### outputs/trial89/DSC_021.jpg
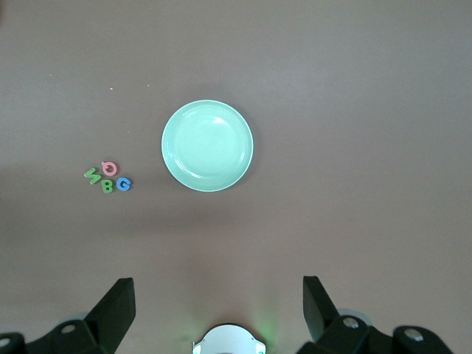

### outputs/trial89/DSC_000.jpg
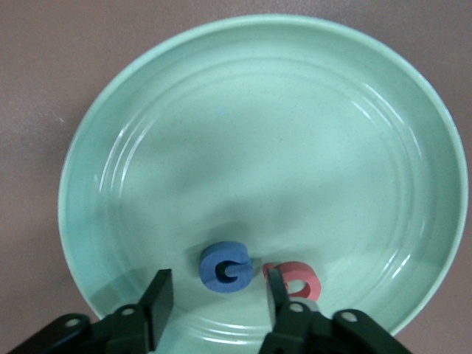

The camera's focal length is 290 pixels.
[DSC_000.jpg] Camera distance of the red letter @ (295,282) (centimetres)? Roughly 17.3 cm from the viewpoint.
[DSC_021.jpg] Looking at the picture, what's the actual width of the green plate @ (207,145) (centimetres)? 19.9 cm wide.
